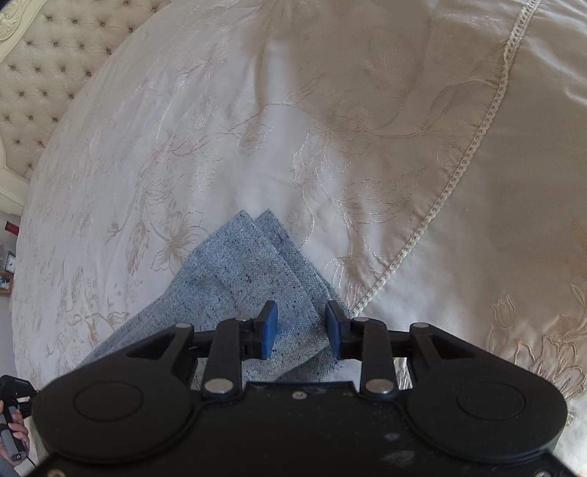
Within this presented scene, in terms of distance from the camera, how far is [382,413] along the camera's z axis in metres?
0.048

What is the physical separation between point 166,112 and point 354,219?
360mm

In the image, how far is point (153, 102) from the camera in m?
0.413

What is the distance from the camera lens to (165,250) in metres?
0.244

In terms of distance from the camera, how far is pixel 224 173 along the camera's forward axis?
239 mm

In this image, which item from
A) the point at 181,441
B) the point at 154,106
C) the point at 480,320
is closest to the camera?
the point at 181,441

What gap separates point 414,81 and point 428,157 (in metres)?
0.057

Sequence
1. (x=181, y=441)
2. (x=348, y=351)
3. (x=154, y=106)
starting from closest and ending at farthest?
(x=181, y=441) → (x=348, y=351) → (x=154, y=106)

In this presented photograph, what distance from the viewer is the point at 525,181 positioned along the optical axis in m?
0.098

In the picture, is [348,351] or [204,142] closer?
[348,351]

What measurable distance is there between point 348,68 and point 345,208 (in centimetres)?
12.1

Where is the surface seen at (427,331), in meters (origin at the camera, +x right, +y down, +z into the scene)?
(0.044, 0.030, 0.083)

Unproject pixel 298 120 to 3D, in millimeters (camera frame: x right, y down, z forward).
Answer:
(-3, -107, 219)

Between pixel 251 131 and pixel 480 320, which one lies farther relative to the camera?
pixel 251 131

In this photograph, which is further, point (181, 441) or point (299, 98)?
point (299, 98)

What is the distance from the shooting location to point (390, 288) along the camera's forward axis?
5.83 inches

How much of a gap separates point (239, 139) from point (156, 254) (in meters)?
0.142

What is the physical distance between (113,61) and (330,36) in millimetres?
1174

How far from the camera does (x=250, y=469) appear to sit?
34 mm

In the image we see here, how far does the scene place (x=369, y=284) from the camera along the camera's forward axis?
0.154 m

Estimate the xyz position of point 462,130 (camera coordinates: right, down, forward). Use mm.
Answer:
(93, -65, 127)

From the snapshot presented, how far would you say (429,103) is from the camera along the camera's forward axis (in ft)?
0.473

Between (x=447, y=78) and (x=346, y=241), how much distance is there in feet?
0.412
